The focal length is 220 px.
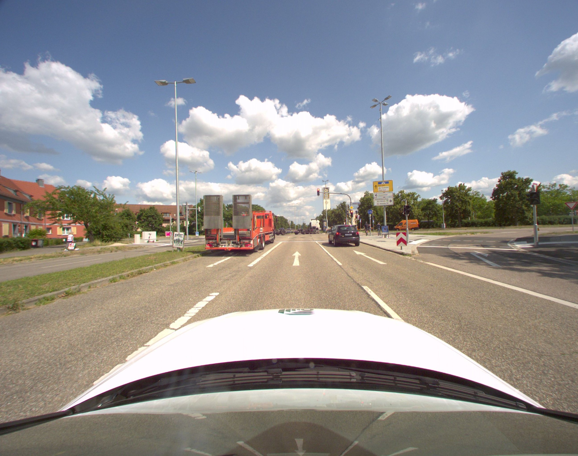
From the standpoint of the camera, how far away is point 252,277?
21.2ft

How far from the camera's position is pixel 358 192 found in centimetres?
2331

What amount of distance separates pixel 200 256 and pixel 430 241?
18.0 metres

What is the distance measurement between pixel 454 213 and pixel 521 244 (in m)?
42.0

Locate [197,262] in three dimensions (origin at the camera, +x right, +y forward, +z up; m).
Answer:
(-4.21, 9.54, -1.57)

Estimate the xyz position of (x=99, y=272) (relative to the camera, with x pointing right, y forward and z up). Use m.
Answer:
(-6.22, 6.93, -1.45)

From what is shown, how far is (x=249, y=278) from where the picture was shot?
6581 mm

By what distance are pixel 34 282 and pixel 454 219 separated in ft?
204

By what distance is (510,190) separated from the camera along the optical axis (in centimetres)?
4388

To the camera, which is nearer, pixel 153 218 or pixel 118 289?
pixel 118 289

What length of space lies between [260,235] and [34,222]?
1659 inches

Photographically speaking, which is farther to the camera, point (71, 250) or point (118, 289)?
point (71, 250)

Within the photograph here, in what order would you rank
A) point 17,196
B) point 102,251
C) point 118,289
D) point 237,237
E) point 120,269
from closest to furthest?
1. point 118,289
2. point 120,269
3. point 237,237
4. point 102,251
5. point 17,196

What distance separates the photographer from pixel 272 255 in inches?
460

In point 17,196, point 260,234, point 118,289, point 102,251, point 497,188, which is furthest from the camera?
point 497,188

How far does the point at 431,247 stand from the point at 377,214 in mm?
58541

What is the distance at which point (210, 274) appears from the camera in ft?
23.1

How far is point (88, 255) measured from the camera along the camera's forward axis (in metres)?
15.8

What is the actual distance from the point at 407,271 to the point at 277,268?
170 inches

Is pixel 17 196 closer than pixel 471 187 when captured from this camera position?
Yes

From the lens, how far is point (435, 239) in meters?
19.3

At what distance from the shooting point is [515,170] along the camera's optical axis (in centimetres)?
4506

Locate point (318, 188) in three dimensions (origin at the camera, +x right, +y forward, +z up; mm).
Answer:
(2995, 25800, 4481)
